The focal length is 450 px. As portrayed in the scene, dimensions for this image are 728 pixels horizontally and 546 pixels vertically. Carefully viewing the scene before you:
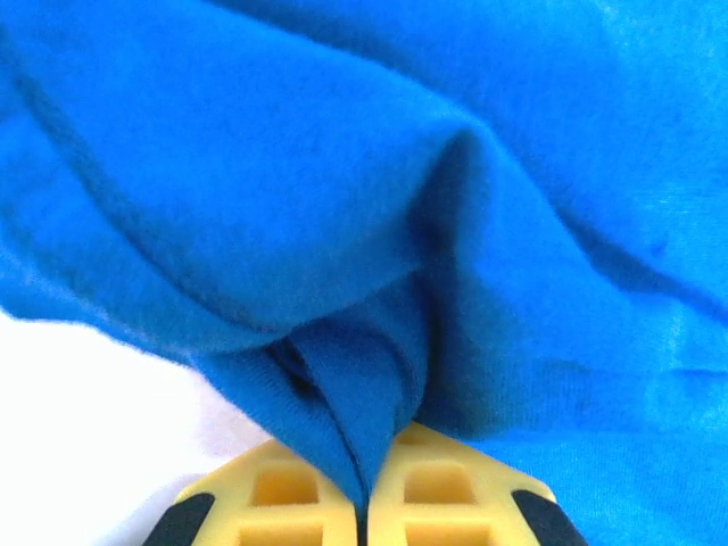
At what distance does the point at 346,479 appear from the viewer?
0.208 feet

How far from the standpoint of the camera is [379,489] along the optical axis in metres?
0.06

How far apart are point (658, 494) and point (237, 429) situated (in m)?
0.10

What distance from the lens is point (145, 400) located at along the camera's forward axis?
0.09 meters

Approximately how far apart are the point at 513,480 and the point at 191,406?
0.06 meters

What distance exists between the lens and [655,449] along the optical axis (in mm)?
98

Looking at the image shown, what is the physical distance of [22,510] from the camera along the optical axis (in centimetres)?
9.3

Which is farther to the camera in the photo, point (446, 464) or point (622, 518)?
point (622, 518)

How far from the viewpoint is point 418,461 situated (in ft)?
0.23

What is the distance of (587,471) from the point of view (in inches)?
3.82

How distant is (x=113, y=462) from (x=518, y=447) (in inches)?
3.36

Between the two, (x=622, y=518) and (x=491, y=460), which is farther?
(x=622, y=518)

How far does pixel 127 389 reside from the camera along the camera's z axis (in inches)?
3.52

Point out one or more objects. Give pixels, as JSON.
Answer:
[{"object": "blue cloth", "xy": [364, 377]}]

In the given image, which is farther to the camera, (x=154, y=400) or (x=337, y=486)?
(x=154, y=400)

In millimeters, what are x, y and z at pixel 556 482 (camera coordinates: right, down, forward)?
(43, 45, 96)

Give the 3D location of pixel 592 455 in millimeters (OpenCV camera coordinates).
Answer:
(51, 40, 97)

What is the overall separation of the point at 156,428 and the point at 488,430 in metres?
0.07
